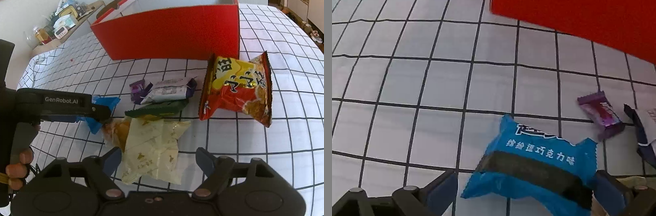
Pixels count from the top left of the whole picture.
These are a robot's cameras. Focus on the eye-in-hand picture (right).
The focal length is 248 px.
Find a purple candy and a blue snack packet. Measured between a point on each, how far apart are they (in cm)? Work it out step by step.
Purple candy: pixel (600, 114), depth ~ 19.5 cm
Blue snack packet: pixel (537, 165), depth ~ 13.9 cm
Difference across the image ~ 6.1 cm
Depth difference = 19.5 - 13.9 = 5.6 cm
Distance = sqrt(difference across the image**2 + depth difference**2) = sqrt(6.1**2 + 5.6**2) = 8.3 cm
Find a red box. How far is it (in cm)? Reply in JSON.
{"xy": [611, 4], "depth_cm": 18.4}
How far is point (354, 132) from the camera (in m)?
0.163
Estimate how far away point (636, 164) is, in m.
0.191
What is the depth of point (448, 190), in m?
0.115
